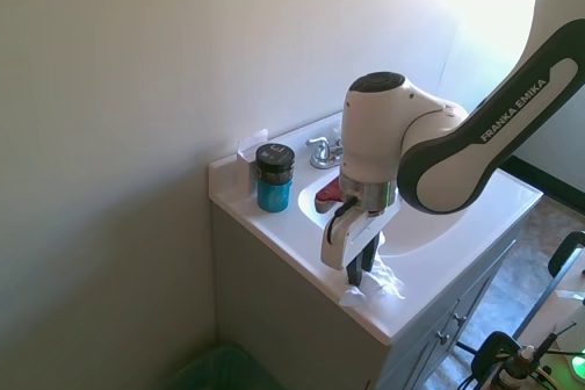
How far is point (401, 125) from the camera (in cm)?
58.7
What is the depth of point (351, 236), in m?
0.65
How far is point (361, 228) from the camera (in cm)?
67.6
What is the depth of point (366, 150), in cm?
59.6
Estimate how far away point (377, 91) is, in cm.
55.7
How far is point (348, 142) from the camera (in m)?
0.61
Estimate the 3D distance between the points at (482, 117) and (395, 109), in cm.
11.9
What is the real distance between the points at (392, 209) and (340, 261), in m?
0.16
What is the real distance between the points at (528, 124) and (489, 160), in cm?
5.3
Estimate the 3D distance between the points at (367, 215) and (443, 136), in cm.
18.7
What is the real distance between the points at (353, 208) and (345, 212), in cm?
2.4
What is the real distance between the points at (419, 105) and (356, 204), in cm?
16.0
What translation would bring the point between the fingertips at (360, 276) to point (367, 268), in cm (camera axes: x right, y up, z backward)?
1.3, 1.3, -0.7
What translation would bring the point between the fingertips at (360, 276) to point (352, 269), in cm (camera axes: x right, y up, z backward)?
-1.7, 1.6, 4.7
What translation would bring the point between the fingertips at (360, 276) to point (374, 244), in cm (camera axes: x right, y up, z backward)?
2.1, 5.7, 3.3
